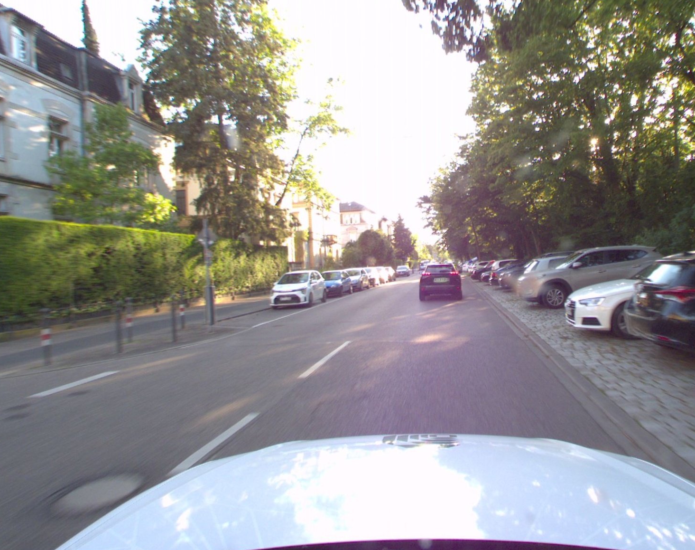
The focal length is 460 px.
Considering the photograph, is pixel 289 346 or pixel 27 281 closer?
pixel 289 346

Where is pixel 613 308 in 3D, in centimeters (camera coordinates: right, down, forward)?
(463, 58, 741)

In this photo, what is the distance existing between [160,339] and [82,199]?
1537 cm

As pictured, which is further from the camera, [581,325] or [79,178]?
[79,178]

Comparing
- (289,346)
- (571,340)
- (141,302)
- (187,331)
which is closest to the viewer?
(571,340)

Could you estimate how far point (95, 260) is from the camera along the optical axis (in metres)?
16.8

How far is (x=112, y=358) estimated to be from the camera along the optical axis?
9942mm

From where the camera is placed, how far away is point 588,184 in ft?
66.5

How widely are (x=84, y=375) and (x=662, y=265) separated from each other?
361 inches

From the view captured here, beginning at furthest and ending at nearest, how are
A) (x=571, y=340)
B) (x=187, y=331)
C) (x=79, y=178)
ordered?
1. (x=79, y=178)
2. (x=187, y=331)
3. (x=571, y=340)

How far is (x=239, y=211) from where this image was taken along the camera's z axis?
1053 inches

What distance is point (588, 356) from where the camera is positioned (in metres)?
6.57

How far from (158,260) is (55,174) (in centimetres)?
563

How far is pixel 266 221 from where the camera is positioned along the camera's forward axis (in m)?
28.9

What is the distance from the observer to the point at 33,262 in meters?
14.3

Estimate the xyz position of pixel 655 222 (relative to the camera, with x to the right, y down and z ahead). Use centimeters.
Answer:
(1318, -217, 1784)

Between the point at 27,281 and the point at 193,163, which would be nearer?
the point at 27,281

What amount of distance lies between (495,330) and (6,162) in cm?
2079

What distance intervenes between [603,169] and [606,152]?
3.06 feet

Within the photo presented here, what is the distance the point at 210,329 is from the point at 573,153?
51.7ft

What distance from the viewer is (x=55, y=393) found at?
709 cm

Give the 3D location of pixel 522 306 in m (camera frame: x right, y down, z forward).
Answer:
(5.64, 0.98, 14.00)

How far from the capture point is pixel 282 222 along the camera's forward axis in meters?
28.1
